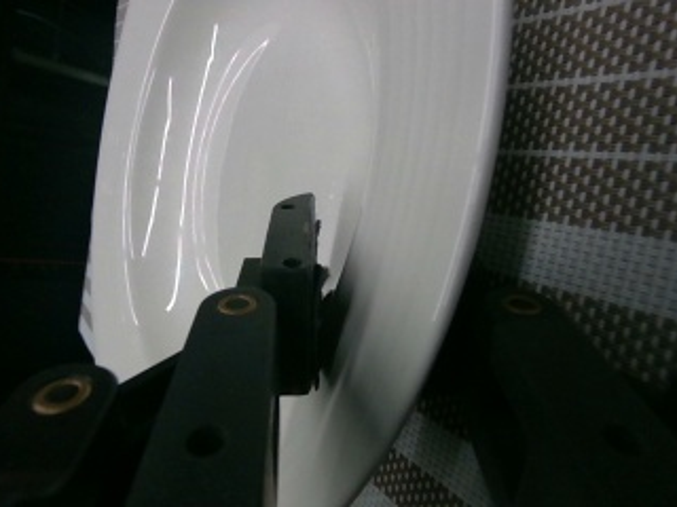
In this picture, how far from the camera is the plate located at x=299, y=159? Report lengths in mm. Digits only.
148
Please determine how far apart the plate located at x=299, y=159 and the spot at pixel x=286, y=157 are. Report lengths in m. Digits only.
0.010
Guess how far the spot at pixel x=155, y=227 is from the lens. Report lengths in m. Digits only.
0.204
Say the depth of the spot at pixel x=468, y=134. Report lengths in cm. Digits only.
6.6
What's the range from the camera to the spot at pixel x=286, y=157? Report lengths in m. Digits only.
0.156
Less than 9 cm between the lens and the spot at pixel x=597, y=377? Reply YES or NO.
YES
